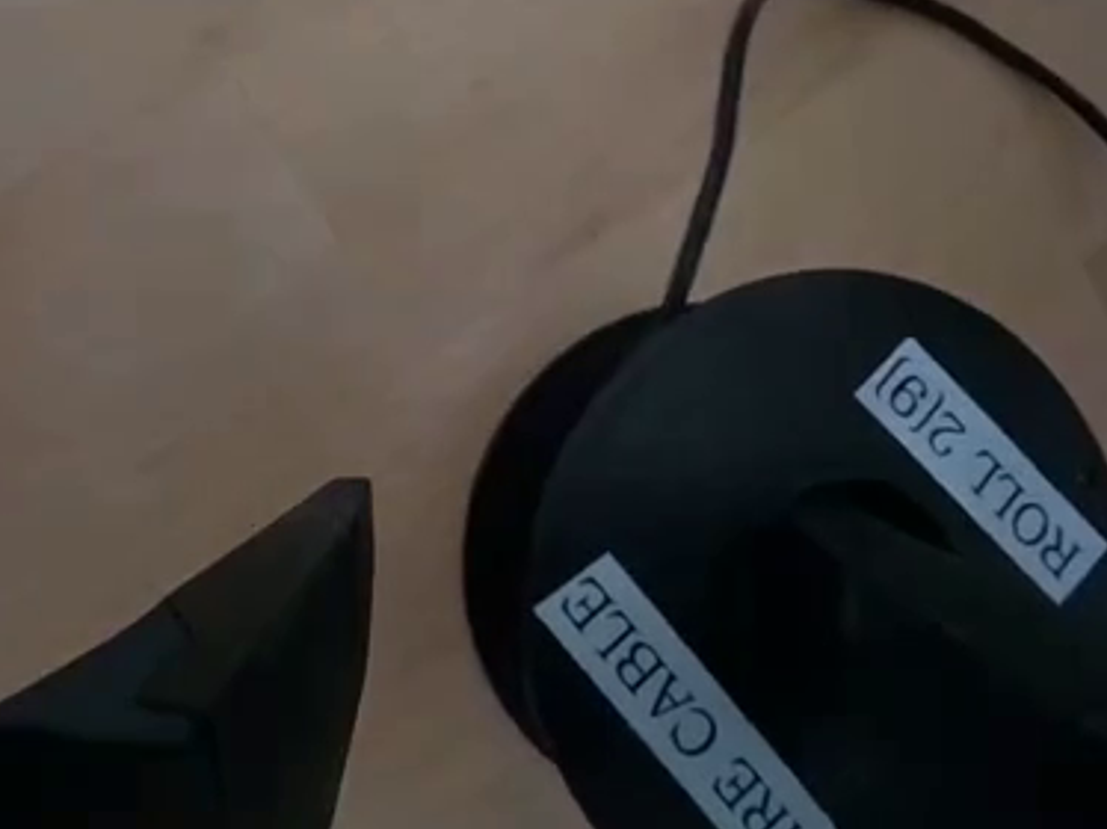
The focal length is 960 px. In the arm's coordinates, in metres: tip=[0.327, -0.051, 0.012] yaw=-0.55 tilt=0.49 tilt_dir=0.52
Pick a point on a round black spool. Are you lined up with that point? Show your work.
Round black spool: at (688, 421)
Spot straight below the gripper: (562, 525)
Offset right in the image ≈ 0.007 m
Offset up in the image ≈ 0.012 m
Image right, in the arm's axes = (cos(yaw), sin(yaw)) = (cos(-0.55), sin(-0.55)) = (0.853, -0.523)
Image up, in the arm's axes = (-sin(yaw), cos(yaw)) = (0.523, 0.853)
Move = offset right × image right + offset up × image up = 0.007 × (0.853, -0.523) + 0.012 × (0.523, 0.853) = (0.012, 0.007) m
Goal = tip + move = (0.327, -0.051) + (0.012, 0.007) = (0.339, -0.044) m
Length of the move = √(0.012² + 0.007²) = 0.014 m
Lined up (within 0.02 m)? 0.014 < 0.02, so yes
